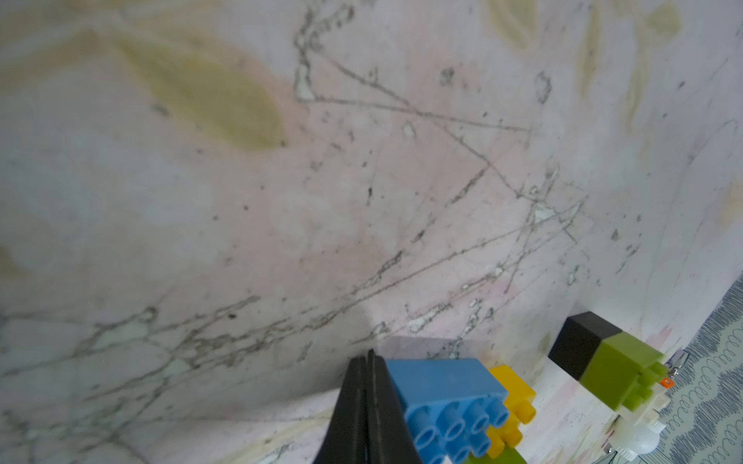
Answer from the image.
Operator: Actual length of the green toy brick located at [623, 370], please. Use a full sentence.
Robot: The length of the green toy brick located at [623, 370] is about 4.0 cm.
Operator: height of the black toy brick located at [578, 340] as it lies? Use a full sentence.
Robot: The black toy brick located at [578, 340] rises 1.5 cm from the table.
